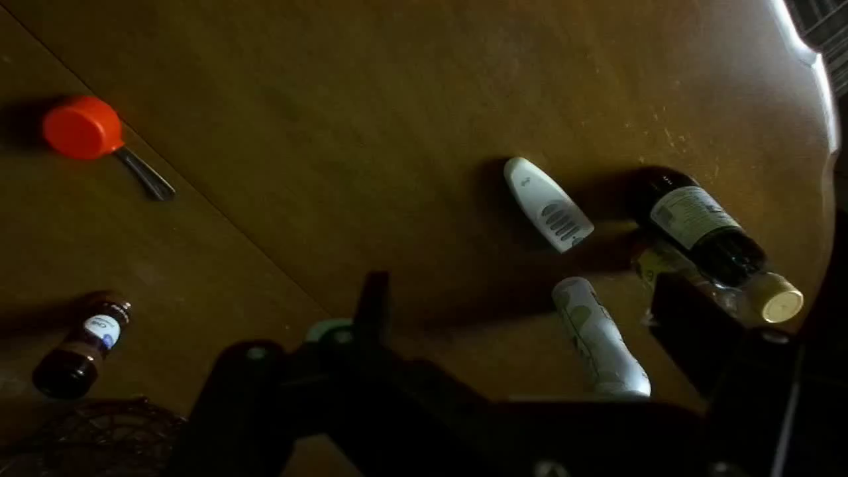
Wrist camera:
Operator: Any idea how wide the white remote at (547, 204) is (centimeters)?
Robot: 4.8
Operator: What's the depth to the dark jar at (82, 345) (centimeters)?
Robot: 48.1
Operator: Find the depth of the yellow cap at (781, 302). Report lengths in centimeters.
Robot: 37.9
